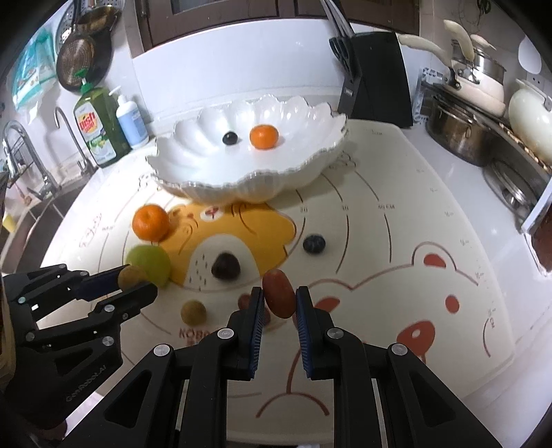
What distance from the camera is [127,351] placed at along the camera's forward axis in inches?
5.85

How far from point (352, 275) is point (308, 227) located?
7.1 cm

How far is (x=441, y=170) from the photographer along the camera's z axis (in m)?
0.290

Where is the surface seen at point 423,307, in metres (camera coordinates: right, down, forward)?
(0.135, 0.067, 0.158)

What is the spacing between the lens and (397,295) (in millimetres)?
170

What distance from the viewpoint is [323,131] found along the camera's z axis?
11.20 inches

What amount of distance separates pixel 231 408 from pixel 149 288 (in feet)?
0.369

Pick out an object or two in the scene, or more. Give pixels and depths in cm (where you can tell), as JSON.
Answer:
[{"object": "sink tap", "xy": [38, 158]}, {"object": "small tan fruit", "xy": [194, 312], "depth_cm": 15.8}, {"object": "red-brown date", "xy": [278, 298], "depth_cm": 11.3}]

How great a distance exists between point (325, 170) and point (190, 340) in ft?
0.883

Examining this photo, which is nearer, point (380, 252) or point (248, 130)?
point (380, 252)

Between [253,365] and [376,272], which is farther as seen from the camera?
[376,272]

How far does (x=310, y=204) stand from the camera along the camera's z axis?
0.249 m

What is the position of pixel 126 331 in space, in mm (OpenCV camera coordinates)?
(-158, 98, 162)

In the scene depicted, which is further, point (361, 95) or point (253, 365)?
point (361, 95)

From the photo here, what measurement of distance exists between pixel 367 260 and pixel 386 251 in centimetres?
2.5

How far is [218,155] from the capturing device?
0.326 m

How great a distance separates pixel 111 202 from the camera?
0.992 feet

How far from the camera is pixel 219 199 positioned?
0.674 ft
